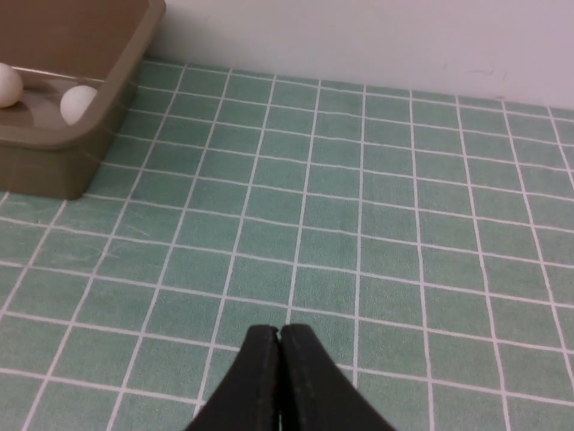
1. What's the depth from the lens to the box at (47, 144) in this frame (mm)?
~353 mm
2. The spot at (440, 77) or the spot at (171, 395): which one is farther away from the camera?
the spot at (440, 77)
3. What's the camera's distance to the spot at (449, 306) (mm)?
~406 mm
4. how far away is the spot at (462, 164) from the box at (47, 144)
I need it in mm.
~362 mm
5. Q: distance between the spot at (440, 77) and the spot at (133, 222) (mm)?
~358 mm
